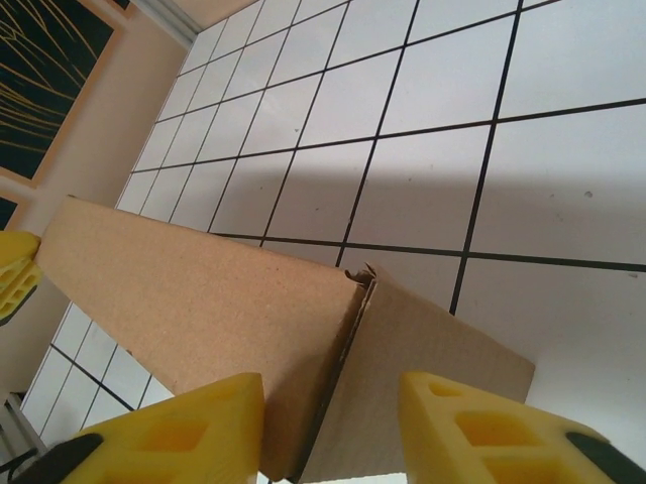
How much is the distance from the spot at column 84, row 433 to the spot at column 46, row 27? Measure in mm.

797

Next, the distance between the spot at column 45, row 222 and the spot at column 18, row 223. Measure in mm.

36

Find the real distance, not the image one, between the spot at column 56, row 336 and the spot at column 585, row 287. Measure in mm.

690

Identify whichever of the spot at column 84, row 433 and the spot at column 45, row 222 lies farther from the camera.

spot at column 45, row 222

